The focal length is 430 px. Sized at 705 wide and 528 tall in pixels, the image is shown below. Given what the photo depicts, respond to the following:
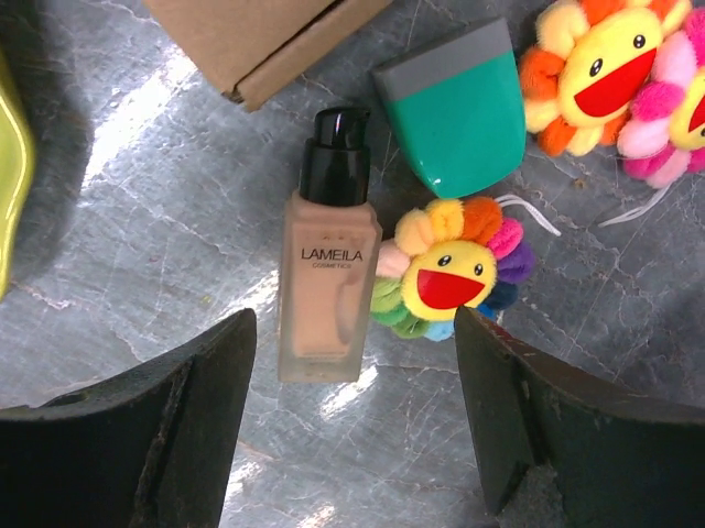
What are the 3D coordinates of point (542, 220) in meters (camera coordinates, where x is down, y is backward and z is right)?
(-0.020, -0.189, 0.081)

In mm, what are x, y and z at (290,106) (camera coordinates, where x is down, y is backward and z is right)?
(-56, -152, -24)

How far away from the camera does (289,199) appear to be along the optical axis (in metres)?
0.15

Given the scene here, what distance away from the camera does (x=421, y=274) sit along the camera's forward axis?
16.7cm

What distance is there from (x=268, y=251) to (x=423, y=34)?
0.10m

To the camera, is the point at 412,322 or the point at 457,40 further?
the point at 412,322

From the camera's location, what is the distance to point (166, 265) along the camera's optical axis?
0.17 meters

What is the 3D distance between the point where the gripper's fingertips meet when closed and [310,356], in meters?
0.03

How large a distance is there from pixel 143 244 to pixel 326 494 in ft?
0.55

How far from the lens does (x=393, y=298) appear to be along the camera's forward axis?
173mm

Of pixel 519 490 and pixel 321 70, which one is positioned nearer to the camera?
pixel 519 490

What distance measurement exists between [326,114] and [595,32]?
9.0cm

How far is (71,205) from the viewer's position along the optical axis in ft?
0.50

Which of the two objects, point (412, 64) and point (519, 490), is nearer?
point (519, 490)

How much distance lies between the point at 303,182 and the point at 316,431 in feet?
0.44

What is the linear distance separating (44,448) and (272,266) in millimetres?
126

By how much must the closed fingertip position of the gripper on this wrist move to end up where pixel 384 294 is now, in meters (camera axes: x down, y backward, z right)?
(-0.007, -0.023, 0.012)

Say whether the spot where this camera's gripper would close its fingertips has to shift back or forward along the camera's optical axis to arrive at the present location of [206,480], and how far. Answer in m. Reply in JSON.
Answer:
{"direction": "back", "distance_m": 0.046}

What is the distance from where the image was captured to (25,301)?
164 millimetres

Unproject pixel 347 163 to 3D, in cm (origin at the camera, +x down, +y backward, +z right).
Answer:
(-3.3, -13.9, -0.4)

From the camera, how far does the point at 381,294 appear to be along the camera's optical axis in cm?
17.2

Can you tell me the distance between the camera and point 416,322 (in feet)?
0.61

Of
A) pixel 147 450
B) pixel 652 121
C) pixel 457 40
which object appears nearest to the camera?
pixel 147 450

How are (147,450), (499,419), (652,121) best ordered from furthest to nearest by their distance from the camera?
(652,121), (499,419), (147,450)

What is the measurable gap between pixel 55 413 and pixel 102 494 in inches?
0.58

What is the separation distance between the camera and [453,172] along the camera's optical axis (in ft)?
0.50

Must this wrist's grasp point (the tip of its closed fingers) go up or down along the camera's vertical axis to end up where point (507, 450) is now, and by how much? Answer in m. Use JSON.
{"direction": "down", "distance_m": 0.023}
